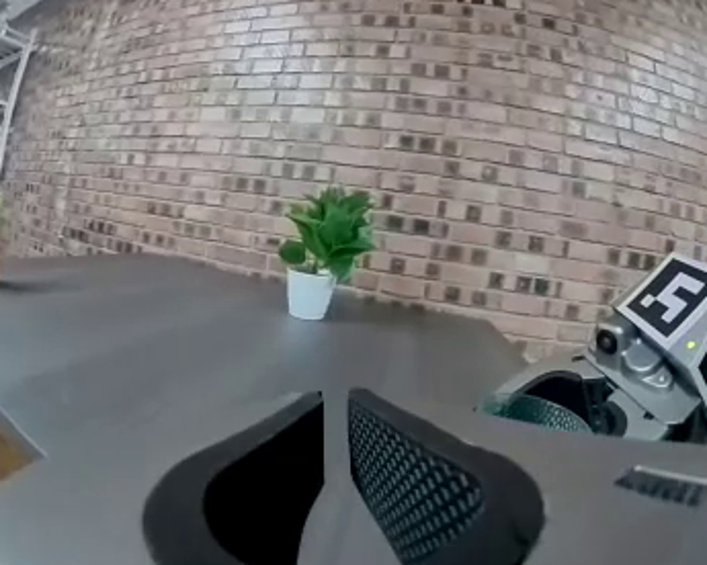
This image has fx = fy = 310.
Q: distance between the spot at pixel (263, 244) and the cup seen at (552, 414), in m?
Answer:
0.889 meters
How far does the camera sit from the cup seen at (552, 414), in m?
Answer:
0.207 meters
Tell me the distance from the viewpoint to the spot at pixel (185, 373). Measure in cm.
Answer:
34.8 centimeters
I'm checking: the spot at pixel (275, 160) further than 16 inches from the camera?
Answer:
Yes
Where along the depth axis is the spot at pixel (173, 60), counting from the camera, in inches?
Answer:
36.0 inches
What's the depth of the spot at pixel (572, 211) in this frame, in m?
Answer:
0.779 meters
